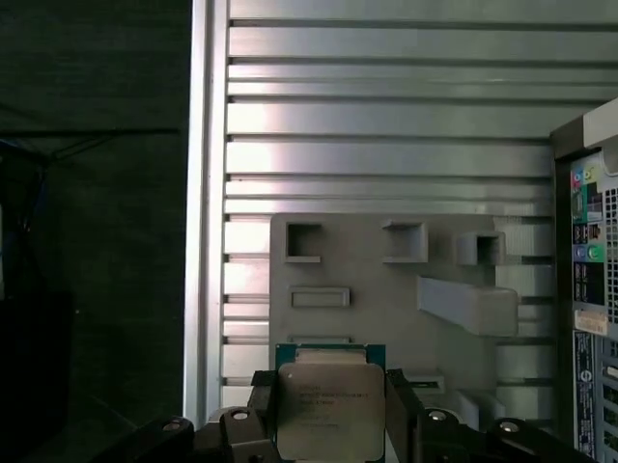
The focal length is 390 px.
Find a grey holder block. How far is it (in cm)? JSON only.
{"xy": [484, 311], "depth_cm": 22.9}
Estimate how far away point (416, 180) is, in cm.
38.1
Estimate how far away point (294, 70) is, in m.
0.39
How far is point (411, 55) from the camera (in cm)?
38.6
